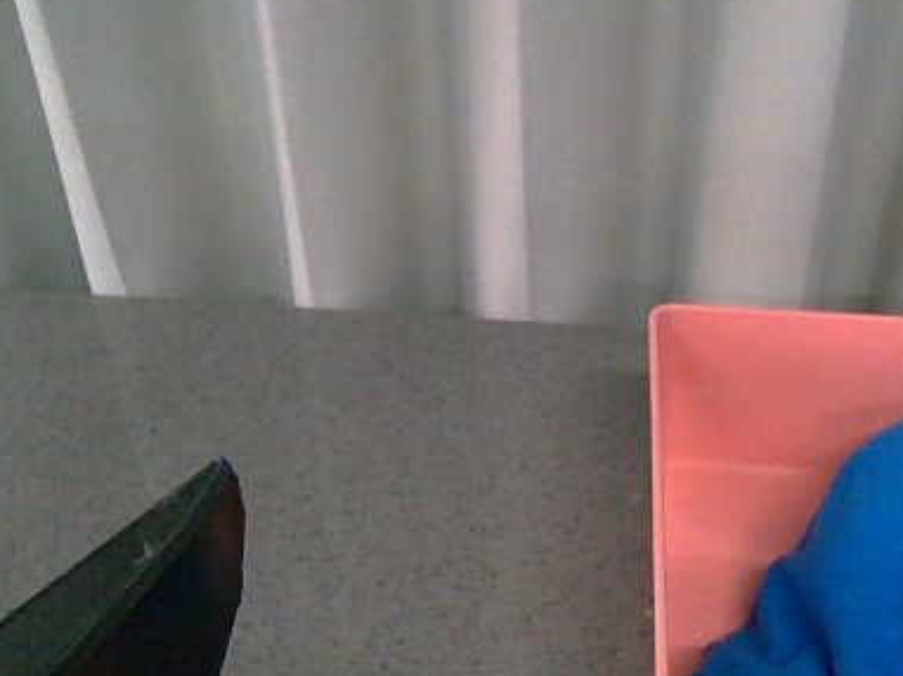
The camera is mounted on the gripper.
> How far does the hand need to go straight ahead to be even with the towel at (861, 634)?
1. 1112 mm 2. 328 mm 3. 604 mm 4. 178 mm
4
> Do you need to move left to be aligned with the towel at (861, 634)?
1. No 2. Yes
1
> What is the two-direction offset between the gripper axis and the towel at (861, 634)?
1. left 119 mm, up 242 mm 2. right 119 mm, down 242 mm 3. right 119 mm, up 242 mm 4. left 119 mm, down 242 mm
2
